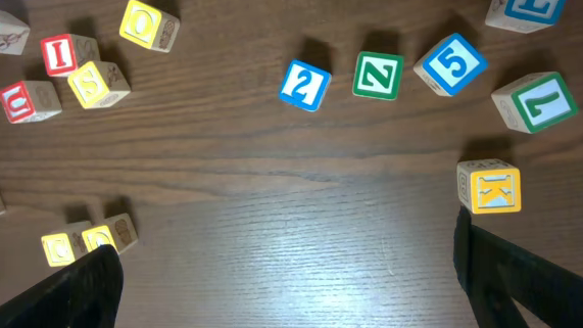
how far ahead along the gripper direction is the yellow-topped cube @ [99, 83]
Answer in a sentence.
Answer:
Counting only the direction the gripper points, the yellow-topped cube @ [99, 83] is ahead of the jaw tips by 0.191 m.
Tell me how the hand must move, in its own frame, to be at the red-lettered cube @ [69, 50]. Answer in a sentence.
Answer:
The TCP reaches the red-lettered cube @ [69, 50] after a tool-frame translation of 0.171 m to the left, 0.028 m up and 0.202 m forward.
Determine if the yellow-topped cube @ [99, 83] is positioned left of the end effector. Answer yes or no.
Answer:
yes
